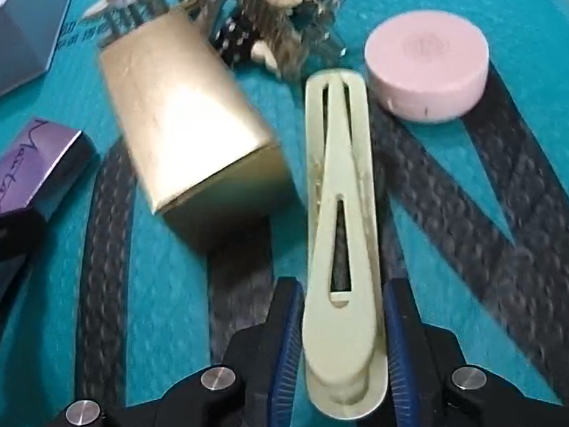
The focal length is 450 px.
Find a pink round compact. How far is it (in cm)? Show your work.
Position in the image: (423, 59)
Edge pixels: (366, 66), (487, 66)
Apparent size = 487 - 366 = 121 px
Actual size: about 4.7 cm
Distance from the camera = focal length * actual size / apparent size = 450 * 4.7 / 121 = 17.5 cm
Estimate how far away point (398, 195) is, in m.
0.160
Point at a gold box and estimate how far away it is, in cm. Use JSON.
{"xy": [207, 158], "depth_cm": 13.3}
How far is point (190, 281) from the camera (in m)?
0.151
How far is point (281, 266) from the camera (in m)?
0.150
